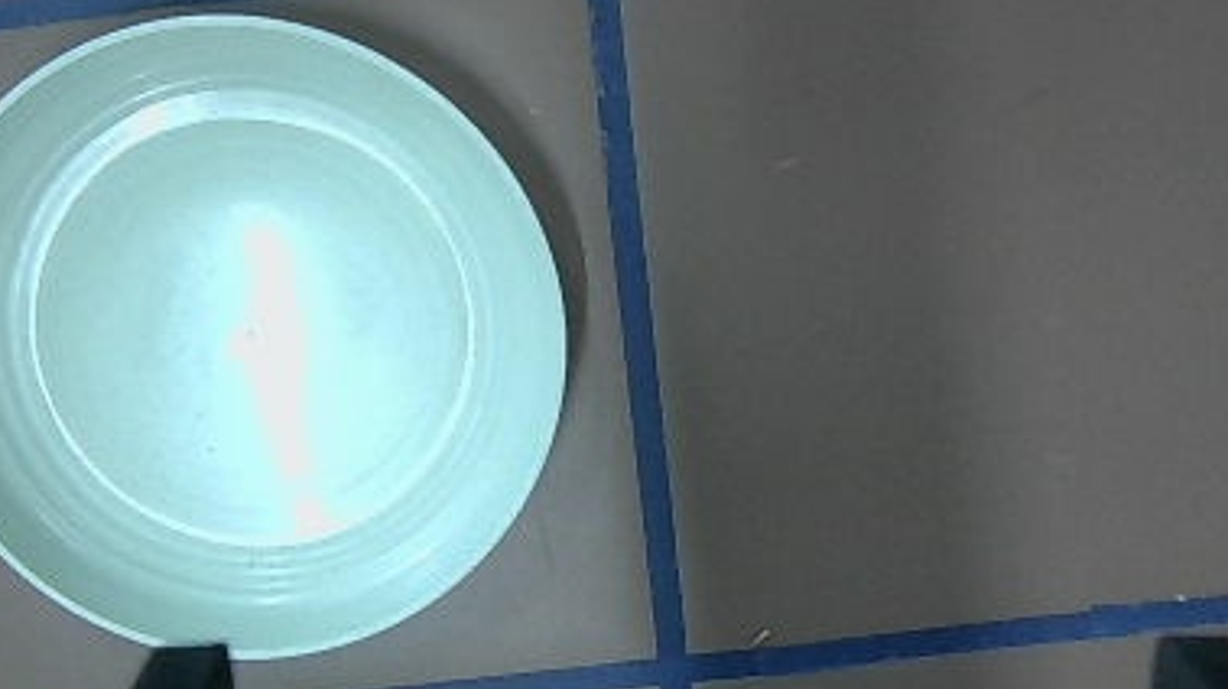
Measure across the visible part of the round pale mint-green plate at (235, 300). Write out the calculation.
Actual size ≈ 19.5 cm
Edge pixels: (235, 17), (235, 651)
Size in the image = 651 − 17 = 634 px
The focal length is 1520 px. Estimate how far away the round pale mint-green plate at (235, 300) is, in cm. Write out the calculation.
Distance = focal length × actual size ÷ size in the image = 1520 × 19.5 ÷ 634 = 46.8 cm
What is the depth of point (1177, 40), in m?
0.461
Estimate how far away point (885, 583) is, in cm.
49.6
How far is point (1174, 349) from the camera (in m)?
0.480
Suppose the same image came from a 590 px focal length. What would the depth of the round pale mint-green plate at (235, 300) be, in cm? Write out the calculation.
Distance = focal length × actual size ÷ size in the image = 590 × 19.5 ÷ 634 = 18.1 cm
